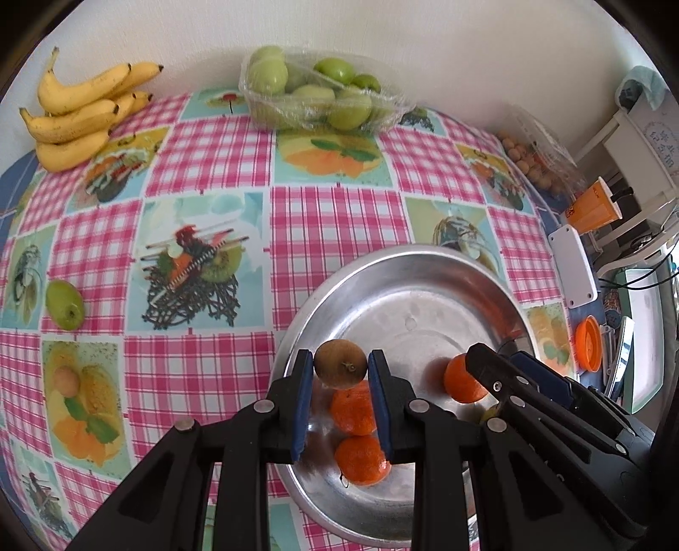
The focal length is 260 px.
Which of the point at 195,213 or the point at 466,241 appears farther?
the point at 466,241

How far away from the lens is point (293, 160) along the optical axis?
227mm

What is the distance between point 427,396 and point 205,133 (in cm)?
34.1

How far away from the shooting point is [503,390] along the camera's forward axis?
102 mm

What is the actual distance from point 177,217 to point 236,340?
0.389ft

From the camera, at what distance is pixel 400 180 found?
0.246m

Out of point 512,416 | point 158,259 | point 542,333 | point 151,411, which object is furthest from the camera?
point 542,333

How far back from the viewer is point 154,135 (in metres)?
0.209

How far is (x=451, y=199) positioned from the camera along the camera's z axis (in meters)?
0.257

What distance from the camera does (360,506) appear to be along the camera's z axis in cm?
14.2

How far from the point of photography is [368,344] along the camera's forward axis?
18.9 cm

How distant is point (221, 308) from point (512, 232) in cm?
33.3

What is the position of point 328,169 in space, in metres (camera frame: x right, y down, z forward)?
(-0.010, -0.118, 0.231)

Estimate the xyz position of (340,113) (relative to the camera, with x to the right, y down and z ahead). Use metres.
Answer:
(0.002, -0.186, 0.227)

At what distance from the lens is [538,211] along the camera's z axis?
308mm

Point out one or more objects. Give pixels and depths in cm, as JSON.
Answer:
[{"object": "small brown fruit", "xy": [340, 363], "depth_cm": 11.7}, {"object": "mandarins", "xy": [354, 407], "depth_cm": 14.5}]
